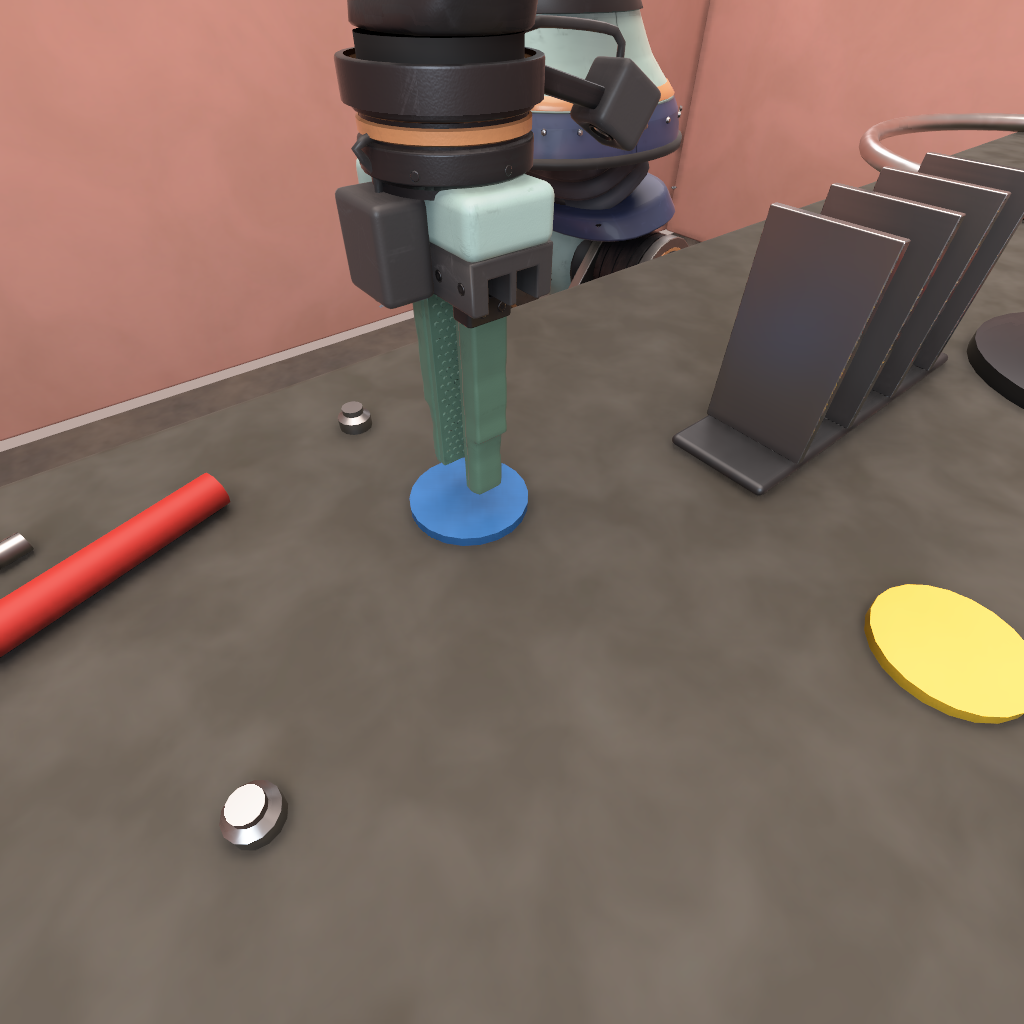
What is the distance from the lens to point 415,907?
0.189 meters

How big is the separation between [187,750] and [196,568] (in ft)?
0.333

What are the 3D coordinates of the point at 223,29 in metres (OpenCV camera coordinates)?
(-0.729, -1.219, 1.392)

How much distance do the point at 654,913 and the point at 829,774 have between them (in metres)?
0.091

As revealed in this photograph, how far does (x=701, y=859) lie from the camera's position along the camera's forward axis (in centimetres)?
19.9

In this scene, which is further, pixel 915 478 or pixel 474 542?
pixel 915 478

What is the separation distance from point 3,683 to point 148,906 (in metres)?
0.131

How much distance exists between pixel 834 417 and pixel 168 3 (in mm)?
1802

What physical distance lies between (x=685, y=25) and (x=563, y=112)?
2.333 metres

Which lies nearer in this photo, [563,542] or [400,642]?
[400,642]

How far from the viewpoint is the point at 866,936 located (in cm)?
18.4

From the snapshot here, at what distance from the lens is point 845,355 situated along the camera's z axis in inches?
11.48

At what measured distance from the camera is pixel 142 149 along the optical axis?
4.671ft

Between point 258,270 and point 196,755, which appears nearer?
point 196,755

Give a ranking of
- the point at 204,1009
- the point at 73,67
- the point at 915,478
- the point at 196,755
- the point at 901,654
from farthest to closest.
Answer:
1. the point at 73,67
2. the point at 915,478
3. the point at 901,654
4. the point at 196,755
5. the point at 204,1009

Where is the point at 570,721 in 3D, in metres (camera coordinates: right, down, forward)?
(0.025, 0.089, 0.235)

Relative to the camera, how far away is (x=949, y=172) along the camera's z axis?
0.362 meters

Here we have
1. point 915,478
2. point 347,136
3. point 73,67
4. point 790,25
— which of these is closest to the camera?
point 915,478

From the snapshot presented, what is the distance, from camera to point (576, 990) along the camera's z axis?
17.4 centimetres

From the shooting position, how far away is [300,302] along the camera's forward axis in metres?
1.896

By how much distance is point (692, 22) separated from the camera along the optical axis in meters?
2.253

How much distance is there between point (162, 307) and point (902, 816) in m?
2.007

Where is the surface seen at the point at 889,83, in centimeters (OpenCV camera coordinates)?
(131.3, -149.1, 191.7)
